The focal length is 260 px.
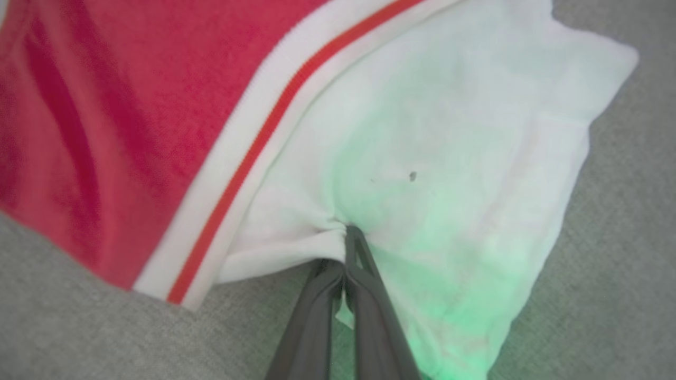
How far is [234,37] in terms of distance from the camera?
93 millimetres

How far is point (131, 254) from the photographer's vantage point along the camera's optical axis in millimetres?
86

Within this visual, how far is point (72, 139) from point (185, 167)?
35 millimetres

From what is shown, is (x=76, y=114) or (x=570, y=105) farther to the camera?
(x=570, y=105)

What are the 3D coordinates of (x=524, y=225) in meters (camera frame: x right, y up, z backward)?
(0.079, -0.015, -0.107)

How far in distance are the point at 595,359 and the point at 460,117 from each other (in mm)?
126

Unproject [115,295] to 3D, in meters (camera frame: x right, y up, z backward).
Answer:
(-0.074, -0.036, -0.085)

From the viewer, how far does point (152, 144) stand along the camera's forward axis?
0.090 metres

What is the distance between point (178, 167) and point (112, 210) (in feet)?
0.080

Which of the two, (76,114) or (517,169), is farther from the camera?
(517,169)

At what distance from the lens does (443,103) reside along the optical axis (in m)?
0.112

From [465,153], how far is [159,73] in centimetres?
12.1

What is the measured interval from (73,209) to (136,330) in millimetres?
46

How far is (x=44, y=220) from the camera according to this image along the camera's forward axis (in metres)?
0.079

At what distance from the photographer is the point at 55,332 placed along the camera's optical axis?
84 mm

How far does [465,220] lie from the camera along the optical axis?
0.107 metres

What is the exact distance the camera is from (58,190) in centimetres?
8.0

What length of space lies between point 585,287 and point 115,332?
0.617ft

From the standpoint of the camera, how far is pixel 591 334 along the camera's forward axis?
0.110m

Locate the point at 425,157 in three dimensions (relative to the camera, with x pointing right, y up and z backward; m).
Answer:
(0.038, 0.013, -0.109)
